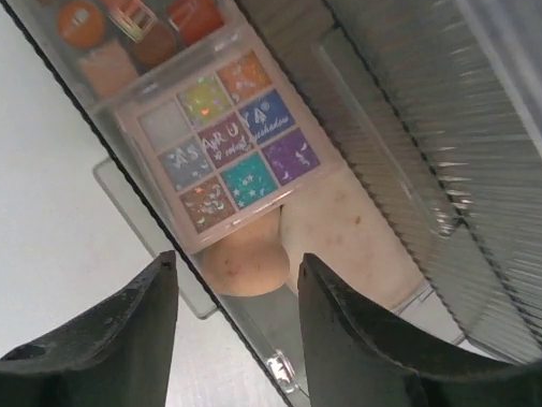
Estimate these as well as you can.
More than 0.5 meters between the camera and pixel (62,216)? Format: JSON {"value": false}
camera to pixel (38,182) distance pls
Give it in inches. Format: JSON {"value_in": 7.8}
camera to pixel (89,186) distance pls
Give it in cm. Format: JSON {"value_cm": 20.3}
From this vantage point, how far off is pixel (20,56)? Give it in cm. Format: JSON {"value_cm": 19.1}
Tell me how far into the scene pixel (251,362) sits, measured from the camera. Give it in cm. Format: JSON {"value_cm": 22.1}
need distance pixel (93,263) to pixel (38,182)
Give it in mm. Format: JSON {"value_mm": 44}
